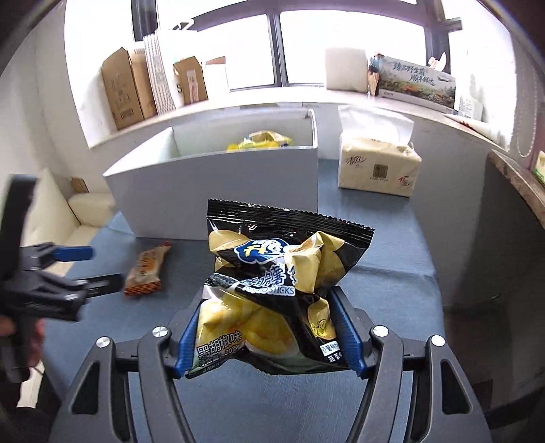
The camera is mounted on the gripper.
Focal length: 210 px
Is the surface at (194,393) more than 30 centimetres from where the picture was taken?
[A] No
[B] Yes
A
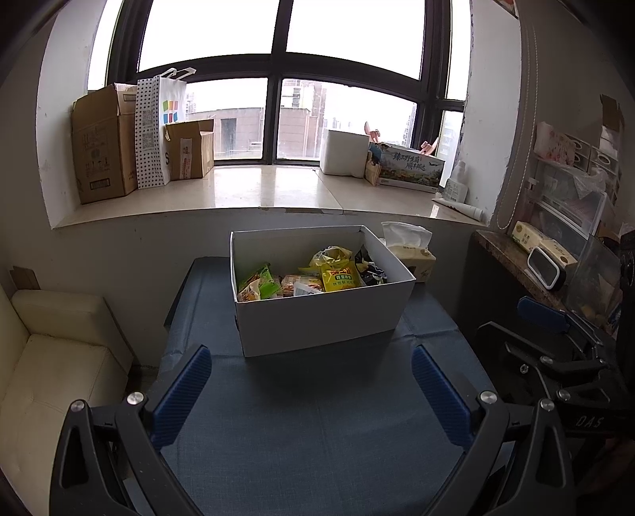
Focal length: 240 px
Is the surface at (161,135) more than 40 centimetres from where the picture was taken?
[A] Yes
[B] No
A
